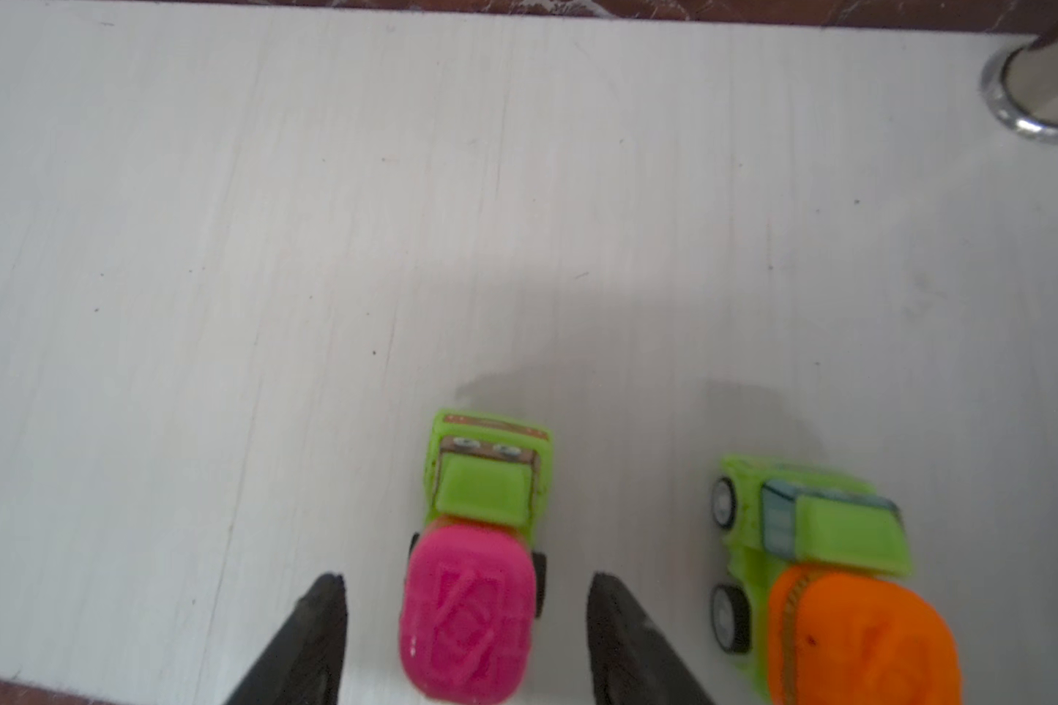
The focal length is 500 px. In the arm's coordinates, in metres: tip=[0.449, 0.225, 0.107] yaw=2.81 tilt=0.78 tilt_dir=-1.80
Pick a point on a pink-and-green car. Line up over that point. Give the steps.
Pink-and-green car: at (473, 588)
Spot straight below the gripper: (454, 597)
Gap right in the image: about 0.004 m
Gap up in the image: about 0.001 m
Image right, in the arm's axes = (cos(yaw), sin(yaw)) = (cos(2.81), sin(2.81)) = (-0.946, 0.326)
Image up, in the arm's axes = (-sin(yaw), cos(yaw)) = (-0.326, -0.946)
Move = gap right * image right + gap up * image up = 0.004 * (-0.946, 0.326) + 0.001 * (-0.326, -0.946) = (-0.004, 0.000) m
Target = tip + move = (0.449, 0.225) + (-0.004, 0.000) = (0.445, 0.225) m
Length of the move = sqrt((-0.004)^2 + 0.000^2) = 0.004 m
Lined up to begin with (within 0.02 m)? 0.004 < 0.02, so yes
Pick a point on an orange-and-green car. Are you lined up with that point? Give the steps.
Orange-and-green car: at (840, 596)
Spot straight below the gripper: (454, 597)
Gap right in the image: about 0.069 m
Gap up in the image: about 0.002 m
Image right, in the arm's axes = (cos(yaw), sin(yaw)) = (cos(2.81), sin(2.81)) = (-0.946, 0.326)
Image up, in the arm's axes = (-sin(yaw), cos(yaw)) = (-0.326, -0.946)
Move = gap right * image right + gap up * image up = 0.069 * (-0.946, 0.326) + 0.002 * (-0.326, -0.946) = (-0.066, 0.021) m
Target = tip + move = (0.449, 0.225) + (-0.066, 0.021) = (0.383, 0.246) m
Length of the move = sqrt((-0.066)^2 + 0.021^2) = 0.069 m
Lined up (within 0.02 m)? 0.069 >= 0.02, so no
